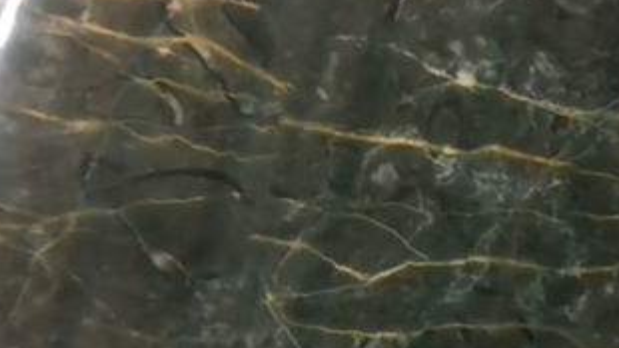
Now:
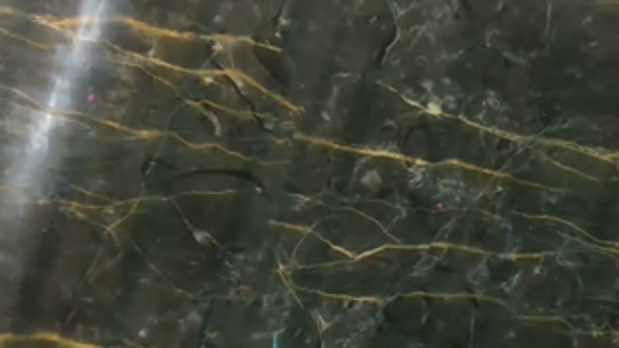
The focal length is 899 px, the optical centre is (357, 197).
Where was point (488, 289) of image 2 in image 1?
[545, 315]
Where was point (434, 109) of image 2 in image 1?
[466, 78]
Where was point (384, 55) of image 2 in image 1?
[397, 8]
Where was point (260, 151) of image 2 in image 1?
[237, 143]
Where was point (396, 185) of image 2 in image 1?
[418, 182]
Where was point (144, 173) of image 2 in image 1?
[82, 178]
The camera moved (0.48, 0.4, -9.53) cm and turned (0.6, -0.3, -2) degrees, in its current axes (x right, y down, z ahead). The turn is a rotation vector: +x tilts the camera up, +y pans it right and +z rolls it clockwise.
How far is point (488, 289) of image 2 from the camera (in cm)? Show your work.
Same point in image 1: (545, 315)
Lens distortion: small
Without the rotation = (545, 315) rotated by (-0.6, 0.3, 2) degrees = (546, 331)
Parallax in x = 546 - 488 = 58 px
Pixels from centre = 546 - 357 = 189 px
Depth = (focal length * move right - pixels from centre * move ahead) / parallax = (899 * 0.48 - 189 * (-9.53)) / 58 = (431.52 - (-1801.17)) / 58 = 2232.69 / 58 = 38.5 cm
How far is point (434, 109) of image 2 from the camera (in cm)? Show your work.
Same point in image 1: (466, 78)
Lens distortion: small
Without the rotation = (466, 78) rotated by (-0.6, 0.3, 2) degrees = (475, 91)
Parallax in x = 475 - 434 = 41 px
Pixels from centre = 475 - 357 = 118 px
Depth = (focal length * move right - pixels from centre * move ahead) / parallax = (899 * 0.48 - 118 * (-9.53)) / 41 = (431.52 - (-1124.54)) / 41 = 1556.06 / 41 = 38.0 cm
